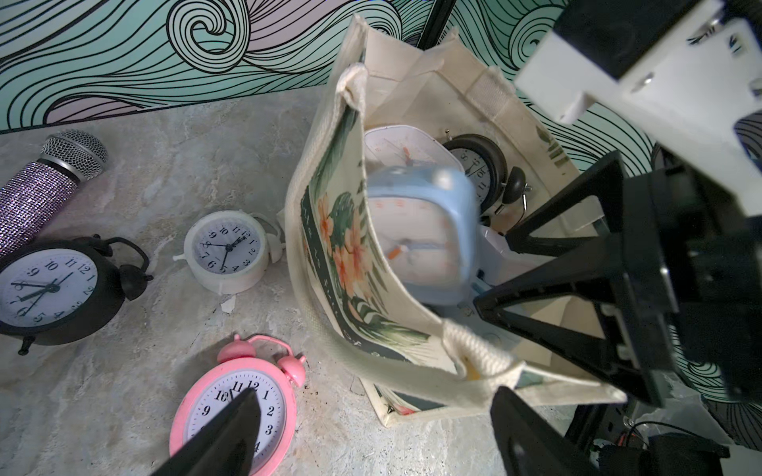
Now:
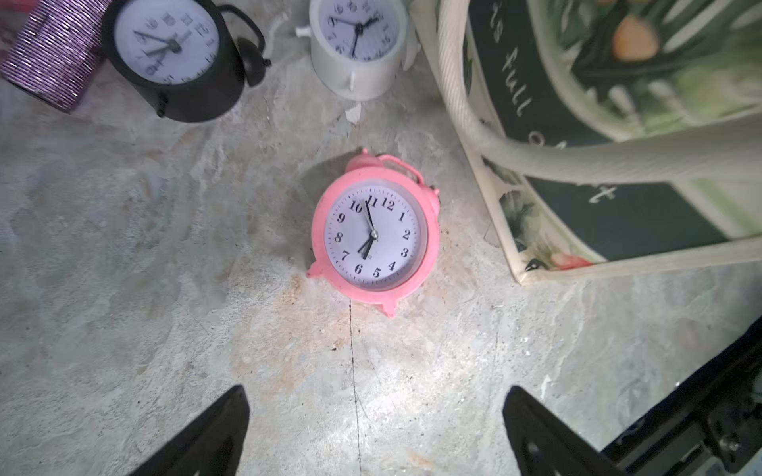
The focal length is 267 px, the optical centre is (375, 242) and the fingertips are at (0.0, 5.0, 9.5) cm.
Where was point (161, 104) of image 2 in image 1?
[25, 344]
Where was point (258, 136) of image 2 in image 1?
[133, 342]
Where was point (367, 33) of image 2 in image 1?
[236, 248]
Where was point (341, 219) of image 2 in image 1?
[207, 412]
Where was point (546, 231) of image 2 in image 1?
[383, 386]
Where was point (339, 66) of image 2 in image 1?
[209, 279]
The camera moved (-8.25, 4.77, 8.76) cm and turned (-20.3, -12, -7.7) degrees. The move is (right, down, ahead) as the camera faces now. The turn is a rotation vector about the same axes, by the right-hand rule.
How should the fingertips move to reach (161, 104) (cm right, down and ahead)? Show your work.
Match in image 1: (25, 344)
Lens distortion: small, but non-square pixels can throw off triangulation
Estimated depth ≈ 21.0 cm
Right of the camera ≈ -16.9 cm
Down from the camera ≈ -10.2 cm
From the fingertips = (right, down, depth) - fingertips = (-16.9, -10.2, 21.0) - (0.0, 5.0, 9.5) = (-16.9, -15.2, 11.5) cm
Between the fingers? no
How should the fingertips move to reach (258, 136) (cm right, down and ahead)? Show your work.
Match in image 1: (133, 342)
Lens distortion: small, but non-square pixels can throw off triangulation
Estimated depth ≈ 24.4 cm
Right of the camera ≈ -10.7 cm
Down from the camera ≈ -9.1 cm
From the fingertips = (right, down, depth) - fingertips = (-10.7, -9.1, 24.4) - (0.0, 5.0, 9.5) = (-10.7, -14.1, 14.9) cm
Between the fingers? no
